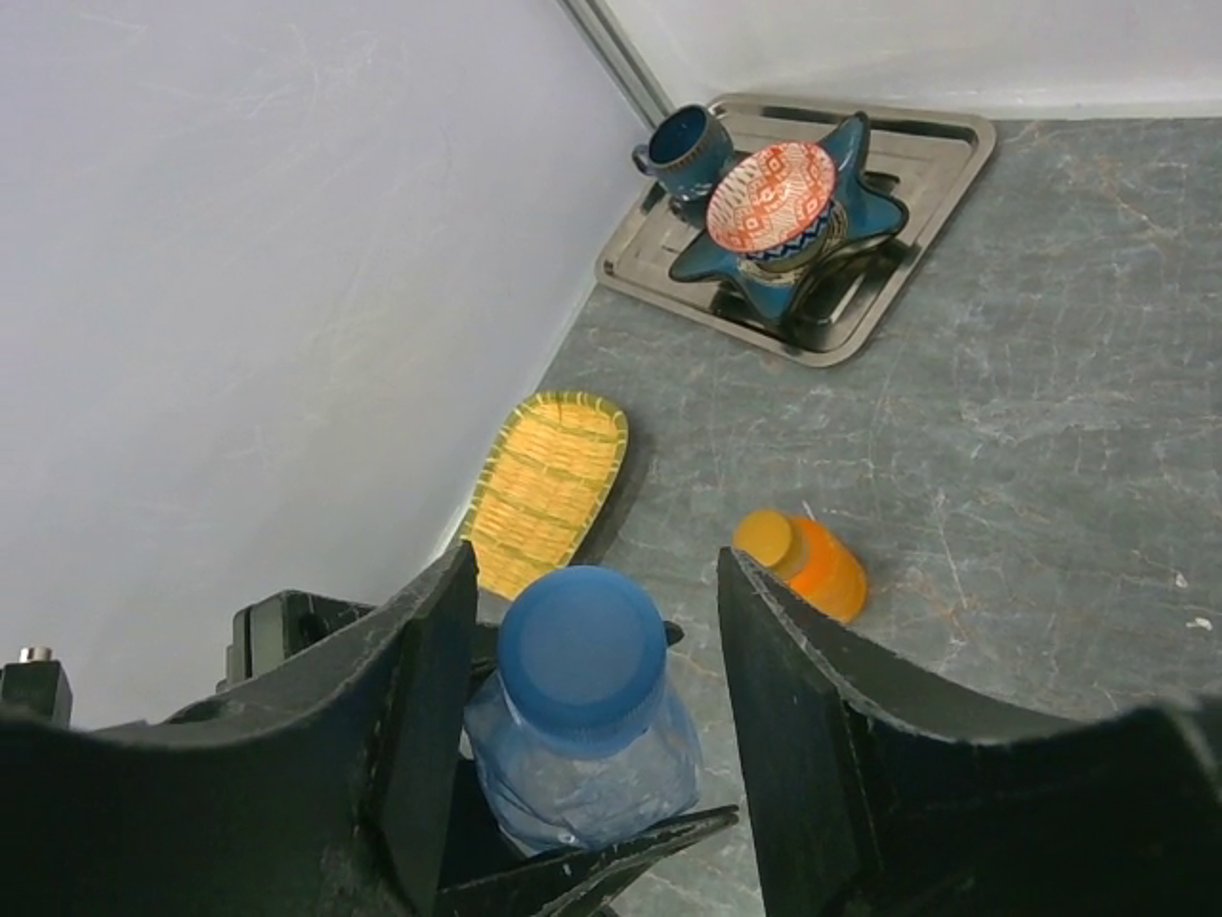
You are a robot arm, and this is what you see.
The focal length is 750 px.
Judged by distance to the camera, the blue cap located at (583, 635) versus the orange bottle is closer.
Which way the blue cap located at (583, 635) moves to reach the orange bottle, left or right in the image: right.
